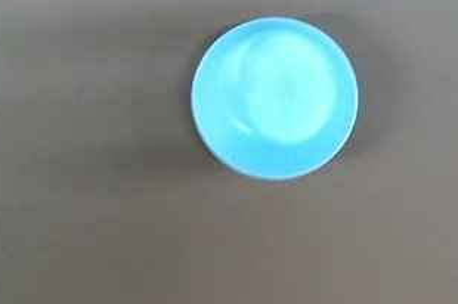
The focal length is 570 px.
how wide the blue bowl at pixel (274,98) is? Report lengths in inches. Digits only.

4.9

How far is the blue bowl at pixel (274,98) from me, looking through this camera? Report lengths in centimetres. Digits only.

45.9

